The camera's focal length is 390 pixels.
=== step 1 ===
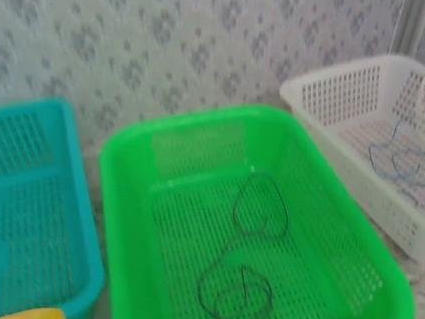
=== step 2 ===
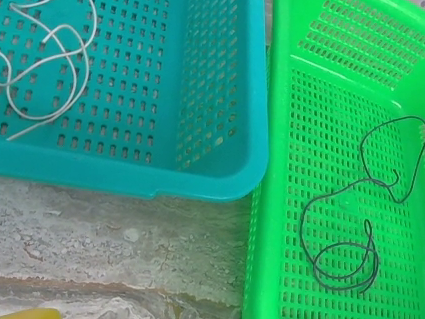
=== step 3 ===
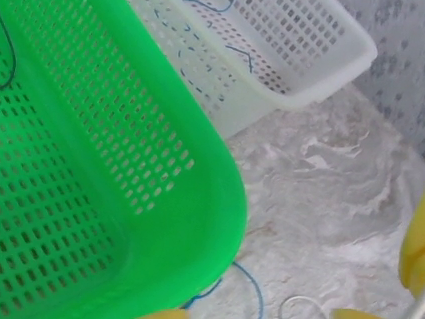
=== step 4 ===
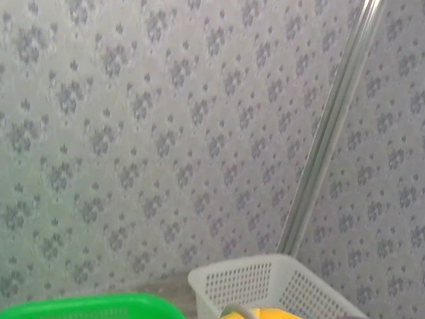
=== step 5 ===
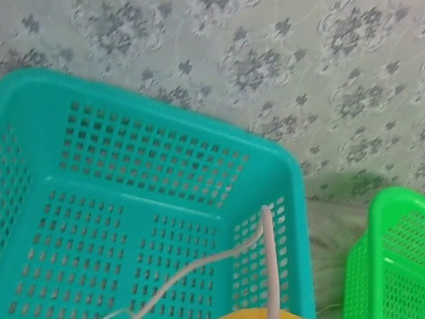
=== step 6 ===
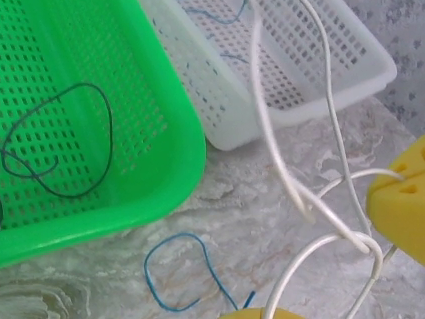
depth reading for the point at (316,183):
436 mm
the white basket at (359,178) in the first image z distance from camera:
479 mm
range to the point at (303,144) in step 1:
497 mm
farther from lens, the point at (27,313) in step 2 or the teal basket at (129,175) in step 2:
The teal basket at (129,175) in step 2
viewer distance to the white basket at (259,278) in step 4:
789 mm
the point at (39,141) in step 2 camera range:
288 mm
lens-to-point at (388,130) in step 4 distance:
844 mm
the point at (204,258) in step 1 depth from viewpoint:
483 mm
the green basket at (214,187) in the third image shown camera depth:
228 mm
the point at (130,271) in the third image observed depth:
263 mm
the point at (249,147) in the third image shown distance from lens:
408 mm
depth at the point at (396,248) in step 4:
818 mm
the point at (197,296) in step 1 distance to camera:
444 mm
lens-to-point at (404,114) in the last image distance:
664 mm
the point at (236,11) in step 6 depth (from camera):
546 mm
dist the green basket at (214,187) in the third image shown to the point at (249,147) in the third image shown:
185 mm
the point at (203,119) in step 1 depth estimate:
553 mm
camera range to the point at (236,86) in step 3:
295 mm
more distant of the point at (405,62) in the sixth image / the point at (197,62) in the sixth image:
The point at (405,62) in the sixth image
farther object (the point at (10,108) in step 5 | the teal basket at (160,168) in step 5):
The teal basket at (160,168) in step 5
